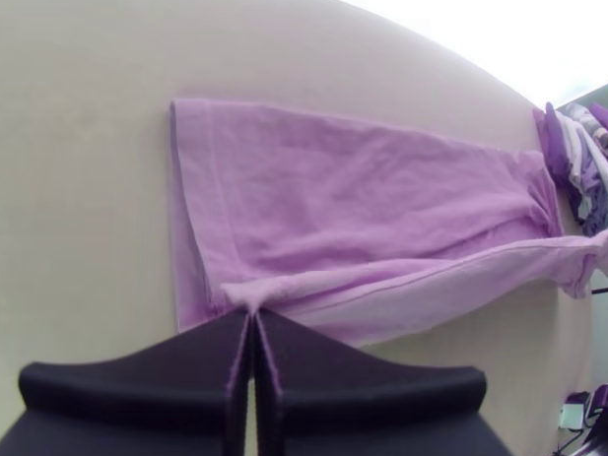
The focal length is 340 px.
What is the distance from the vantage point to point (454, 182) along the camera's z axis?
1.112 feet

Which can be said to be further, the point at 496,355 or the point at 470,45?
the point at 470,45

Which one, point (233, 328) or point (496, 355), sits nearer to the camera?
point (233, 328)

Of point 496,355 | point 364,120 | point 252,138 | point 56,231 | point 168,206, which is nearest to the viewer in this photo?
point 56,231

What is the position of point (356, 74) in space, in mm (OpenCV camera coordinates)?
(55, -148, 305)

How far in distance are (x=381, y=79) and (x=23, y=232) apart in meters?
0.340

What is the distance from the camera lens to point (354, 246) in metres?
0.241

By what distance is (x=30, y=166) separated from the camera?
0.504 ft

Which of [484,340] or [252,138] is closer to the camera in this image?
[252,138]

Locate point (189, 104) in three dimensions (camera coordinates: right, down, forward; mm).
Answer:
(-75, -83, 208)

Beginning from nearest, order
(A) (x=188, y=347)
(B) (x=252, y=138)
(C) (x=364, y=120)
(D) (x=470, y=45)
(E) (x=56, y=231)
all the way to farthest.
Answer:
(A) (x=188, y=347), (E) (x=56, y=231), (B) (x=252, y=138), (C) (x=364, y=120), (D) (x=470, y=45)

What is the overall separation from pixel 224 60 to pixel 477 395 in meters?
0.262

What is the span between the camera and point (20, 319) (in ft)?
0.446

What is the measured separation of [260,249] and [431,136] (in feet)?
0.745

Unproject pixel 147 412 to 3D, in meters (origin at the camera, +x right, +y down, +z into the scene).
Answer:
(-0.019, 0.024, 0.036)

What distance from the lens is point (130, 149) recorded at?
0.619ft

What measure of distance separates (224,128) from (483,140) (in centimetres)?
36.1

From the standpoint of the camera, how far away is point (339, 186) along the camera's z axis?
0.260 meters

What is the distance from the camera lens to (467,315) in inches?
12.50

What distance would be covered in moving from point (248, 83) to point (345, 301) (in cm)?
18.1

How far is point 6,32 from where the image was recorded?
0.490 ft

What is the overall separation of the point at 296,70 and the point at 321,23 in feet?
0.281

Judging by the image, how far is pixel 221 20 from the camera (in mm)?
243
